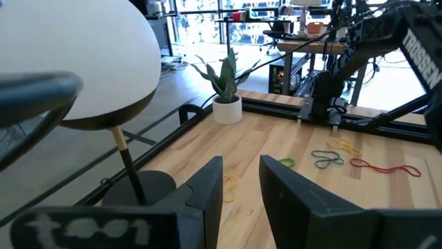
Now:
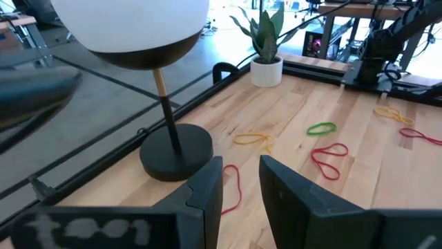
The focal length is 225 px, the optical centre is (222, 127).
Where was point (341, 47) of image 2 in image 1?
[303, 76]
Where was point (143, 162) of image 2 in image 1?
hidden
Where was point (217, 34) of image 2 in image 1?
[188, 68]
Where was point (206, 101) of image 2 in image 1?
[172, 144]
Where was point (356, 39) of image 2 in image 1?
[315, 69]
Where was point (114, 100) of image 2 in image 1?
[82, 140]
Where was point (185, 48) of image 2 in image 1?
[141, 105]
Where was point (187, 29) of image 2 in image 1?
[139, 93]
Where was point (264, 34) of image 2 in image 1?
[226, 77]
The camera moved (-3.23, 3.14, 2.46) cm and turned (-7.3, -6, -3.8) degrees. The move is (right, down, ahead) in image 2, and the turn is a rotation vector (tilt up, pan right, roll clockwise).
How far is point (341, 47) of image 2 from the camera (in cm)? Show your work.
In image 1: (303, 76)
Lens distortion: small
With the camera's turn undone = (303, 76) rotated by (7.3, 6, 3.8) degrees = (339, 48)
Shift in x = 339 - 341 = -2 px, too small to triangulate
Depth by eye ≈ 290.1 cm
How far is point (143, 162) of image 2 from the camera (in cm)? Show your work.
In image 1: hidden, so can't triangulate
Depth by eye ≈ 43.7 cm
